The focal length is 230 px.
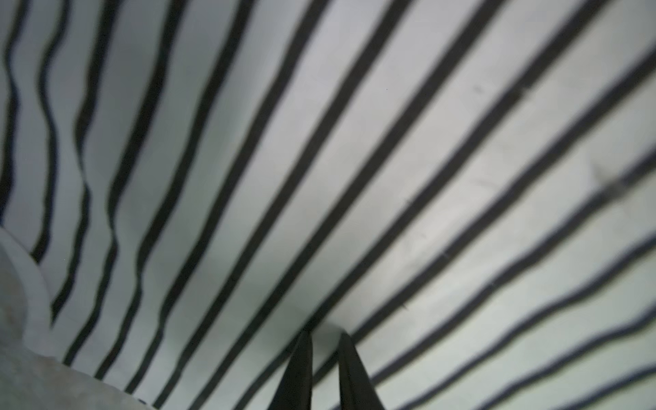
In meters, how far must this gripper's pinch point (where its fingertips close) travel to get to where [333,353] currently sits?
0.01

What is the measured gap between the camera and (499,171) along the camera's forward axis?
0.07 meters

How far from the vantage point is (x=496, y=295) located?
0.262ft

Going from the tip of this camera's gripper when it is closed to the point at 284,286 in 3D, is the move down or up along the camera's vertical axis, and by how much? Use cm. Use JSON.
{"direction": "up", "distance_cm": 2.0}

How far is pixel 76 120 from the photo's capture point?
0.09m

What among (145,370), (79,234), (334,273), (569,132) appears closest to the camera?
(569,132)

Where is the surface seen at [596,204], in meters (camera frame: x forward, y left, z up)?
(0.065, -0.078, 0.002)

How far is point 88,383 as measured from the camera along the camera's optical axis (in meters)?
0.16

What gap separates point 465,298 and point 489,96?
0.204 feet

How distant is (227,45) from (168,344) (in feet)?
0.46

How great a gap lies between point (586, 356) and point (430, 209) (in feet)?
0.24

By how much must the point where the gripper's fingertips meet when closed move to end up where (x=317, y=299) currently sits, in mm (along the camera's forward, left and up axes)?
(2, 2, 16)

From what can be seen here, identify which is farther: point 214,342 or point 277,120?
point 214,342

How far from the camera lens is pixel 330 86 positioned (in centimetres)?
7.0

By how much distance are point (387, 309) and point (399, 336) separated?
0.042 ft

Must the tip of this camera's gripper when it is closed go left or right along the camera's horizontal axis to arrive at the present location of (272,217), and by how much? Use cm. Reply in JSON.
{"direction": "left", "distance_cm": 1.9}

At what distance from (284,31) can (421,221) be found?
70mm

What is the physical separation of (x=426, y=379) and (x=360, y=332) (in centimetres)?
3.3

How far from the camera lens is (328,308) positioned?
97mm

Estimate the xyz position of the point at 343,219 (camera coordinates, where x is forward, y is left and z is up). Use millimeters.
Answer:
(83, -7, -4)

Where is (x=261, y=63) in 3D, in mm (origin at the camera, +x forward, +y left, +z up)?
(72, 20, 43)

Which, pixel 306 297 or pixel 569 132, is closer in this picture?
pixel 569 132

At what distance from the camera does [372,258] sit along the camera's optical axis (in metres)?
0.09

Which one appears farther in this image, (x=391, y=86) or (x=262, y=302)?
(x=262, y=302)

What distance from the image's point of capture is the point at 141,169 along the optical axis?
3.71 inches

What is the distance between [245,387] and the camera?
0.407ft

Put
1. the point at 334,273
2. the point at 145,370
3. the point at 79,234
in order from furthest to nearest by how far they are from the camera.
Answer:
the point at 145,370 → the point at 79,234 → the point at 334,273
